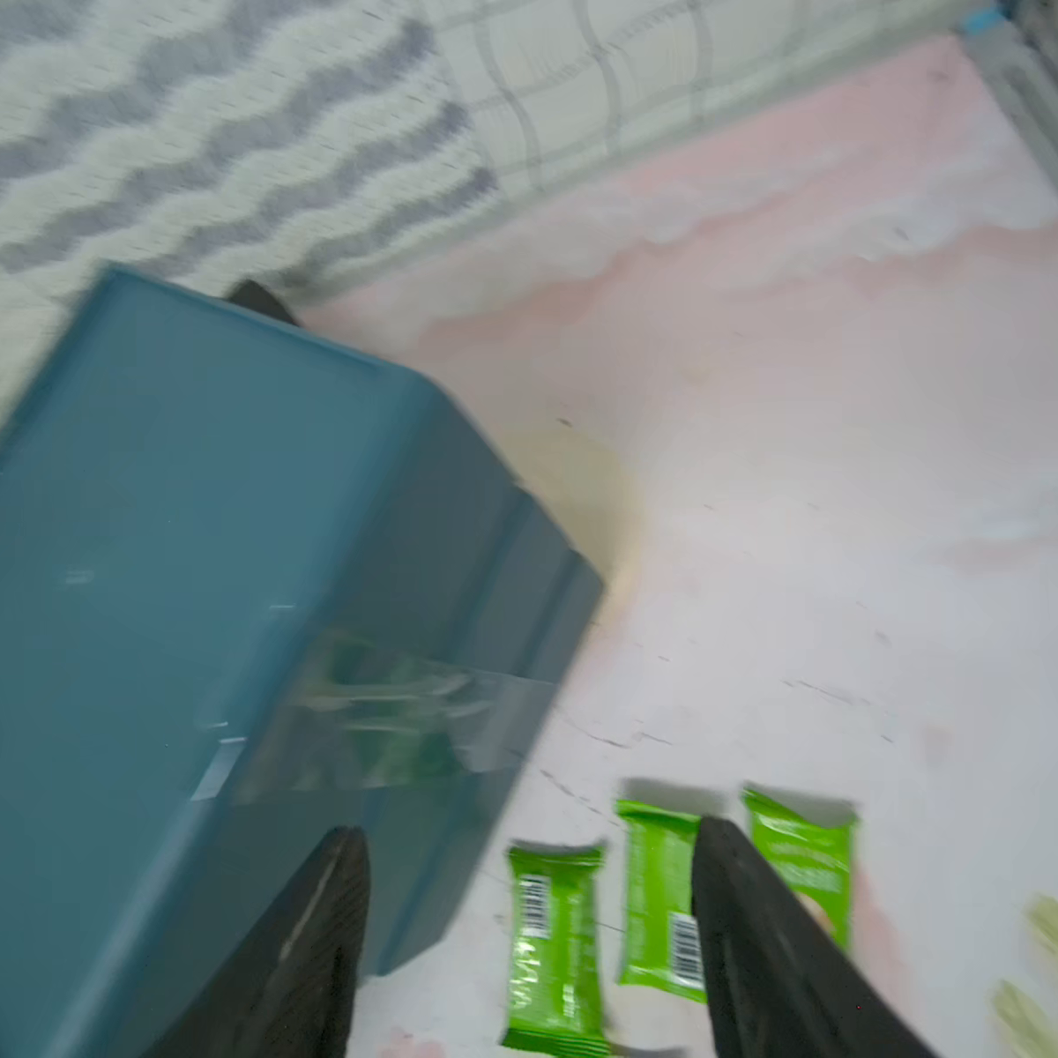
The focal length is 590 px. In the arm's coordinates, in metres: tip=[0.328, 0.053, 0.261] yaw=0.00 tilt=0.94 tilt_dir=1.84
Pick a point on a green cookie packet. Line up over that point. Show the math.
Green cookie packet: at (805, 850)
Where the gripper would land: (683, 828)
Offset right in the picture ≈ 0.055 m
Offset up in the picture ≈ -0.008 m
Picture right, in the arm's axes = (cos(yaw), sin(yaw)) = (cos(0.00), sin(0.00)) = (1.000, 0.000)
Picture up, in the arm's axes = (-sin(yaw), cos(yaw)) = (0.000, 1.000)
Move = offset right × picture right + offset up × picture up = 0.055 × (1.000, 0.000) + (-0.008) × (0.000, 1.000) = (0.055, -0.008) m
New position = tip + move = (0.328, 0.053) + (0.055, -0.008) = (0.383, 0.045) m
Distance to move = √(0.055² + (-0.008)²) = 0.056 m
Lined up to begin with (within 0.02 m)? 0.056 ≥ 0.02, so no
